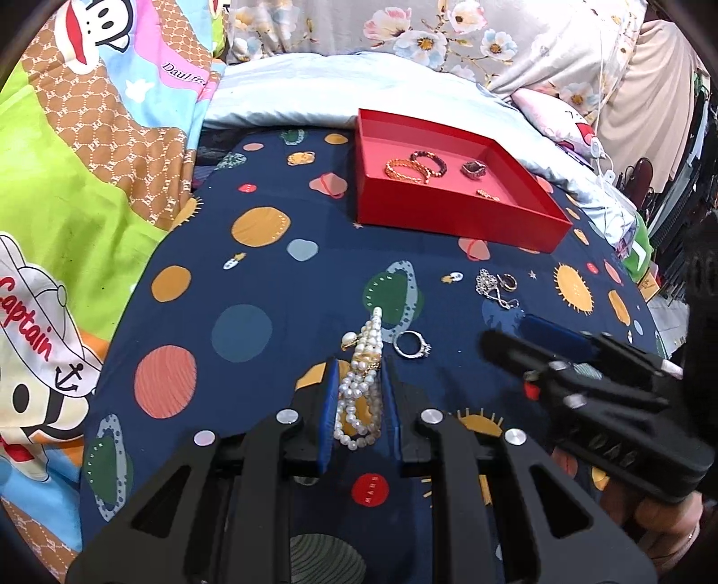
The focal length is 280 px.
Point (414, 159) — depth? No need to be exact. 35 cm.
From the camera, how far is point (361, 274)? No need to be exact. 21 cm.
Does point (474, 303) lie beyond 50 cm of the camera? No.
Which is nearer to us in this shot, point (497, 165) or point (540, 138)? Point (497, 165).
